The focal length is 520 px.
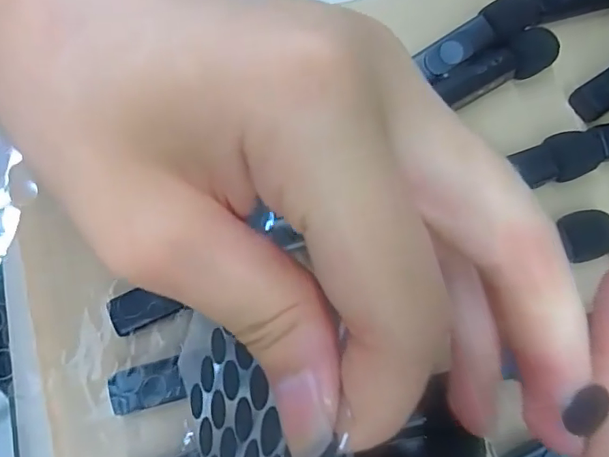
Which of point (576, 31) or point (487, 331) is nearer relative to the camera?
point (487, 331)

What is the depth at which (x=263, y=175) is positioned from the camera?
0.239 ft

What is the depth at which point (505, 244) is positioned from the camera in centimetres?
8.4

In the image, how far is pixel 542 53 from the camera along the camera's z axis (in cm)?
21.9

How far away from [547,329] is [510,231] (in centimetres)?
1.9

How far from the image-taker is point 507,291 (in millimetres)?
89

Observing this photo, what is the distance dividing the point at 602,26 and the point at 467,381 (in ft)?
0.67

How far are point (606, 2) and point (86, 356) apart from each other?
26.5 cm

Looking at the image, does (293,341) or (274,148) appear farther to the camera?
(293,341)

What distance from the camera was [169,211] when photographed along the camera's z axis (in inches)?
3.10

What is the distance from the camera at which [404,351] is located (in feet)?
0.24

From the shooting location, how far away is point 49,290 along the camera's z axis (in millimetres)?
222

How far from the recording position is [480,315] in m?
0.10

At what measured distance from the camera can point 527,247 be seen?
8.4cm

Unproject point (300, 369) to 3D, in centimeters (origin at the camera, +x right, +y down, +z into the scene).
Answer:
(-0.1, 2.4, 8.9)

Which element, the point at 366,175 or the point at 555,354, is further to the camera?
the point at 555,354

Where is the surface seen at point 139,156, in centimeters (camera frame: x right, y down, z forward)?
(-2.4, -1.0, 7.5)

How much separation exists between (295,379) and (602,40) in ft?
0.75

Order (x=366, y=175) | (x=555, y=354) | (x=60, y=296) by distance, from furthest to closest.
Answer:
(x=60, y=296)
(x=555, y=354)
(x=366, y=175)

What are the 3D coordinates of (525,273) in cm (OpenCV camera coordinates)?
(3.6, 0.7, 8.6)

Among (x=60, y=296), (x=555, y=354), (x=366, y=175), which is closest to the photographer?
(x=366, y=175)

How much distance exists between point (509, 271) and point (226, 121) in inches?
2.06

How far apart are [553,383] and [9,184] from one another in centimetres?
19.4
